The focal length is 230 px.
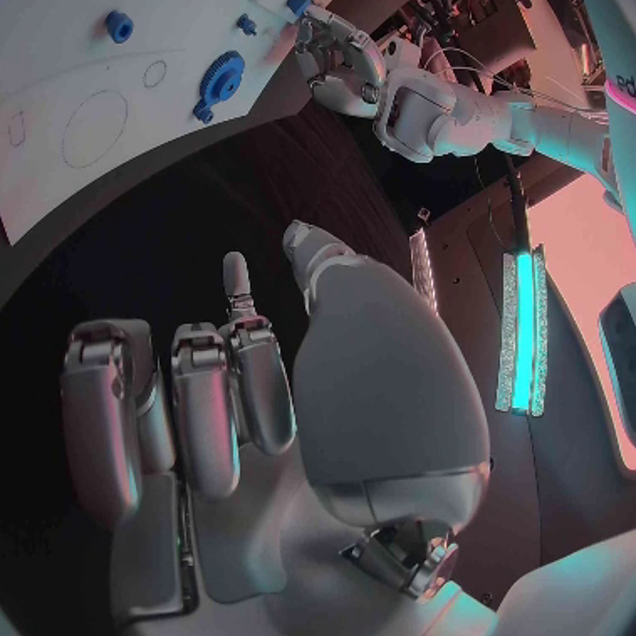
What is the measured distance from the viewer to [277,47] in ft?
0.747

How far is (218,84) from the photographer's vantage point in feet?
0.599

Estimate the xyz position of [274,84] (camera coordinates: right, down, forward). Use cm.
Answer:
(-8.2, -37.7, 35.5)

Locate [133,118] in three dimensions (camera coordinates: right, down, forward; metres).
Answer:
(-0.166, -0.144, 0.129)

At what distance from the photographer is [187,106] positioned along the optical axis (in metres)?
0.183

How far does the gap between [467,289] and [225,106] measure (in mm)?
2610

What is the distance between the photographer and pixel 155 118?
15.5 cm

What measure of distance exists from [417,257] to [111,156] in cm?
340.4

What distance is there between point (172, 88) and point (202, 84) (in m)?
0.042

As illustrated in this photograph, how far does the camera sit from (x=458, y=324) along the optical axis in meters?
2.086

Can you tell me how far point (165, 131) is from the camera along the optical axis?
18.5 cm

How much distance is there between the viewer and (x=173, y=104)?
0.537 feet

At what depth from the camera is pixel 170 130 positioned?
0.625 ft

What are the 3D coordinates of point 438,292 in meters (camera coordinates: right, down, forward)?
(1.437, -0.224, 2.481)

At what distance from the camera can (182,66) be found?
5.14 inches
